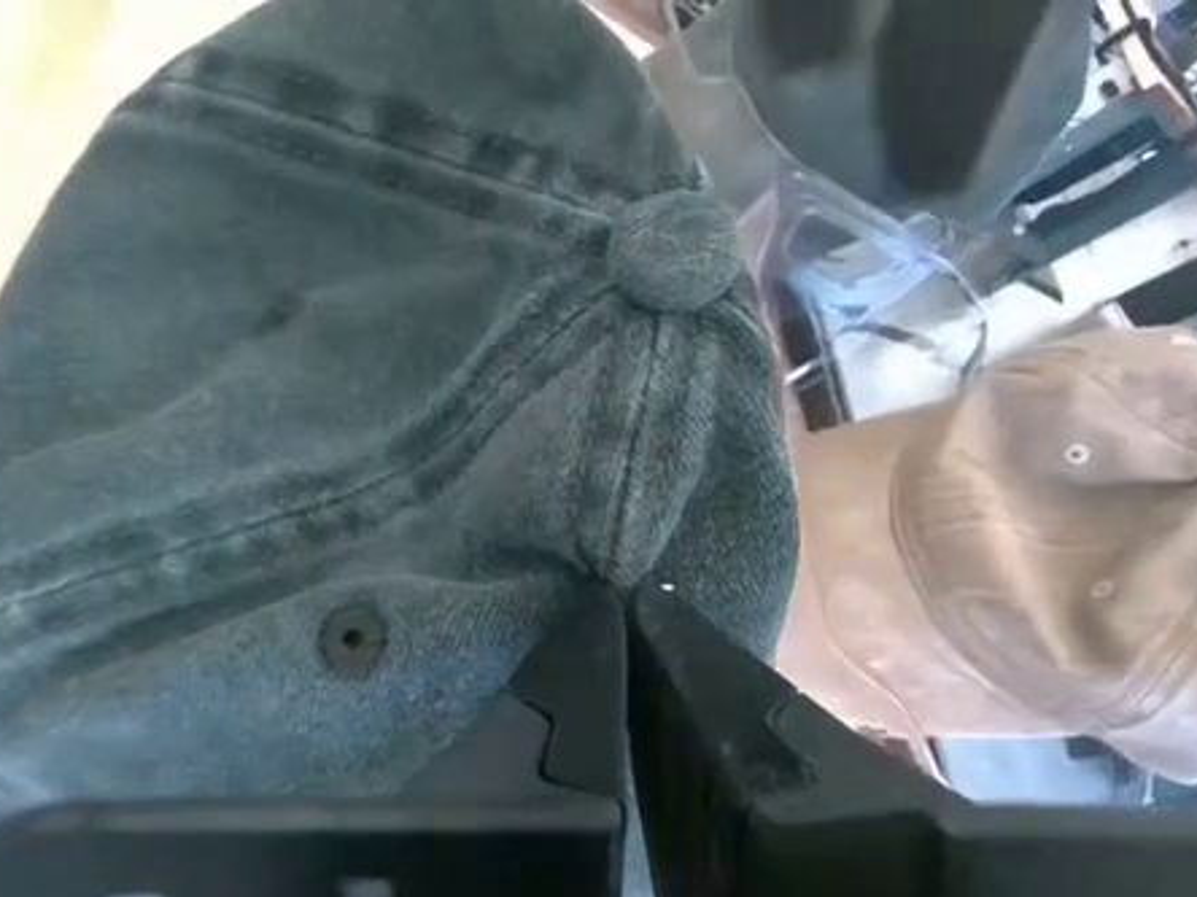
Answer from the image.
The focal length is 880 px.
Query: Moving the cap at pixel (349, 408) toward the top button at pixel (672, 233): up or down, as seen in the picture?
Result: Up
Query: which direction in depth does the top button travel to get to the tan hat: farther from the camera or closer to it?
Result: Farther
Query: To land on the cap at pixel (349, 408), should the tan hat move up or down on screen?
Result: Up
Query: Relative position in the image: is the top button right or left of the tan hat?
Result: Left
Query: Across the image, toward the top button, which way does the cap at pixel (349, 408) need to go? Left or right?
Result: Right
